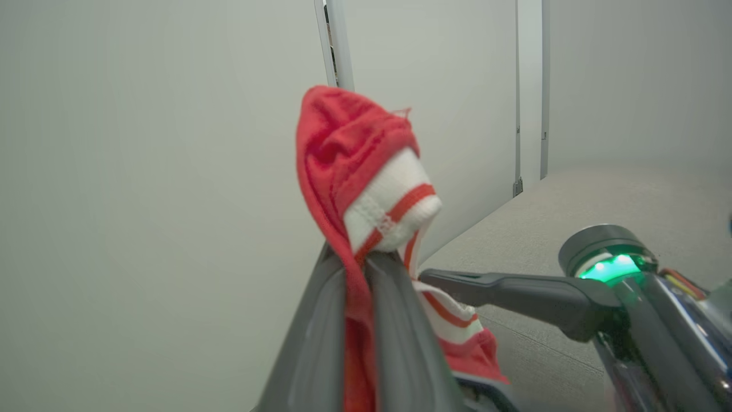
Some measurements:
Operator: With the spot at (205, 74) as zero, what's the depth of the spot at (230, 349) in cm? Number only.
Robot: 10.6
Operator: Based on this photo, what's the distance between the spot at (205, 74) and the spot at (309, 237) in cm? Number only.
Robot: 40.5
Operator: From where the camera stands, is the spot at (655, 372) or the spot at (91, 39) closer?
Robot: spot at (655, 372)
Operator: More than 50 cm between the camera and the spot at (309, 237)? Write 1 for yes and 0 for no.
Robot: 1
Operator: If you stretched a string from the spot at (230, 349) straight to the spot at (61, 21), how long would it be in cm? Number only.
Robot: 64.0
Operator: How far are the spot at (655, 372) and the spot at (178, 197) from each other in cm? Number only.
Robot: 59.9
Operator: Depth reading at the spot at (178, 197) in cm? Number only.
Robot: 49.5
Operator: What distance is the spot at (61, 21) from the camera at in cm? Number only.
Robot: 36.0
